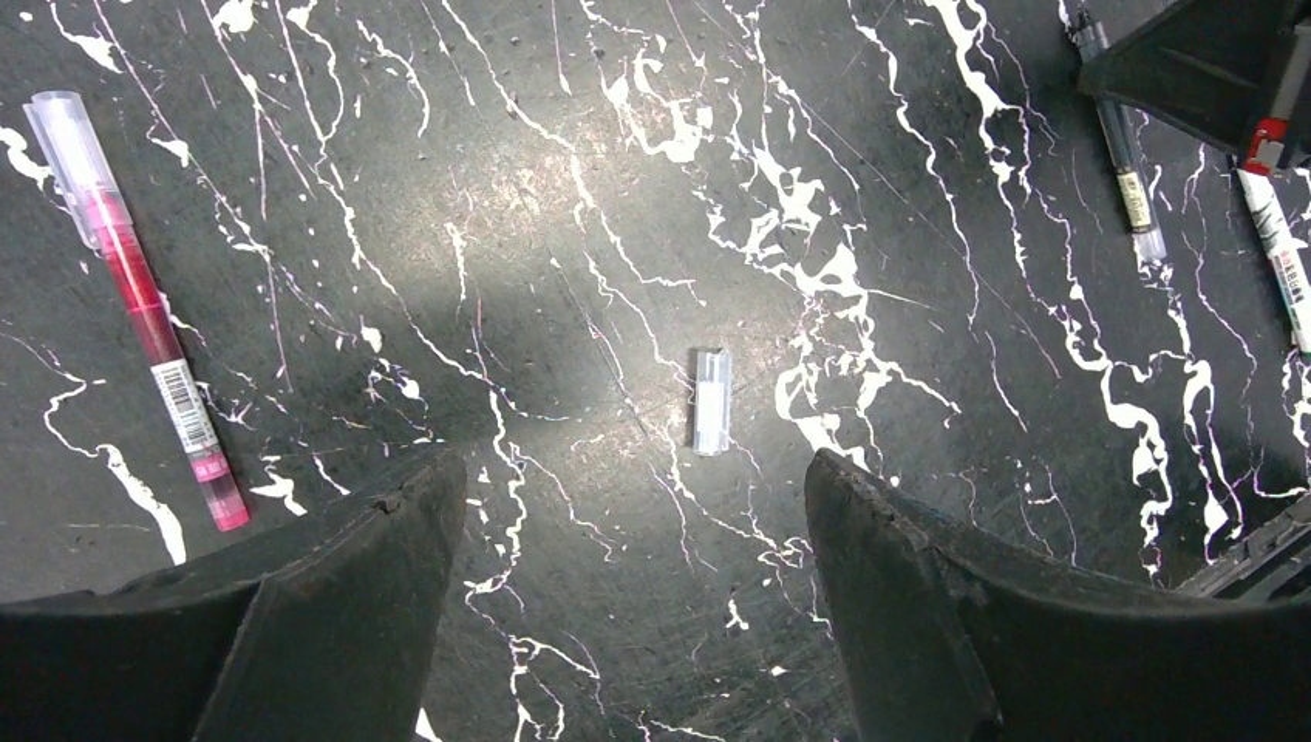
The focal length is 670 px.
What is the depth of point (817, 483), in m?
0.139
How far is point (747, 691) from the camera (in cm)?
29.1
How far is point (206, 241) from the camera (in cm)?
21.6
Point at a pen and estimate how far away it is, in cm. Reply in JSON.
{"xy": [56, 115], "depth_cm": 19.3}
